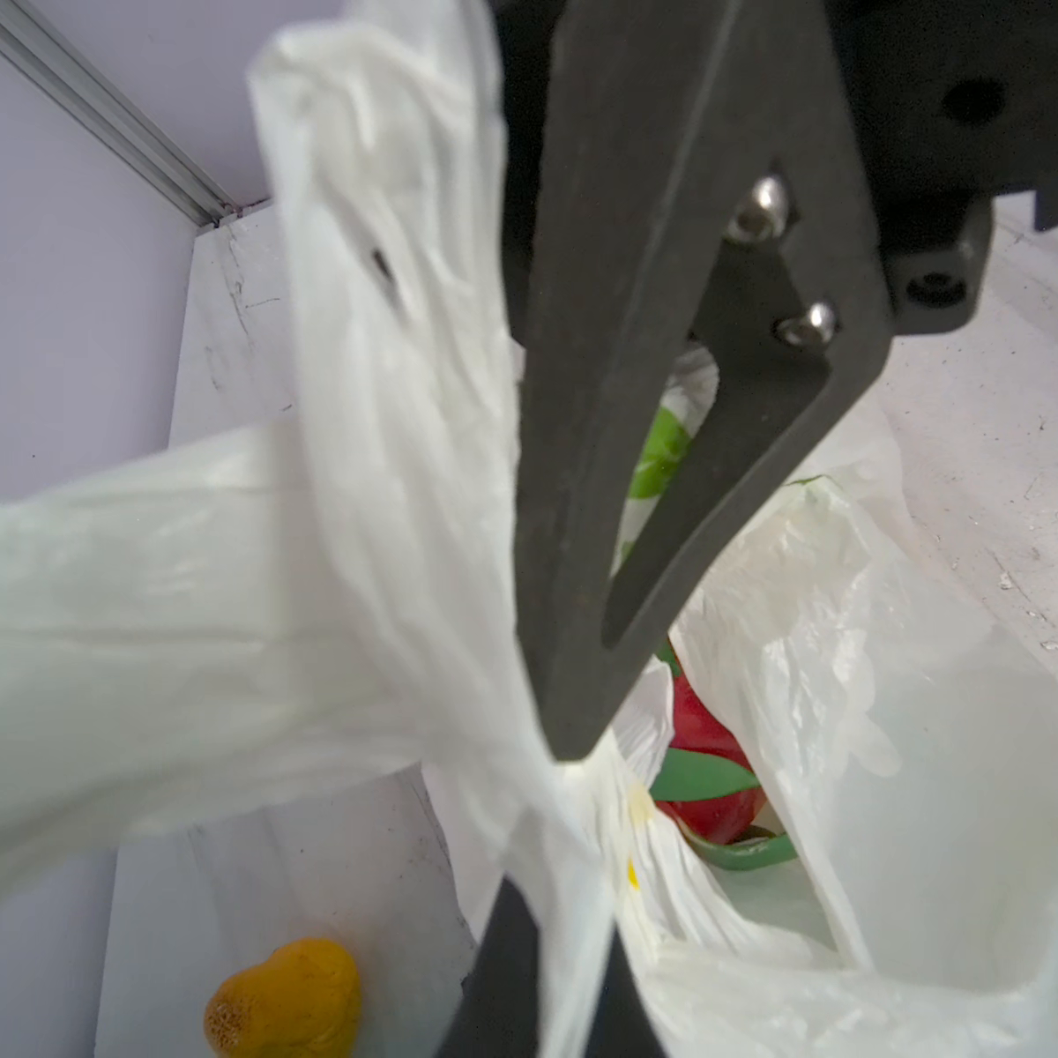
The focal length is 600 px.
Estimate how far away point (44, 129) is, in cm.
47.9
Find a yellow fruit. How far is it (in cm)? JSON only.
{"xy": [286, 1011], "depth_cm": 28.4}
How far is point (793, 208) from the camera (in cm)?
6.5
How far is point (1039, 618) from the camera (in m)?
0.280
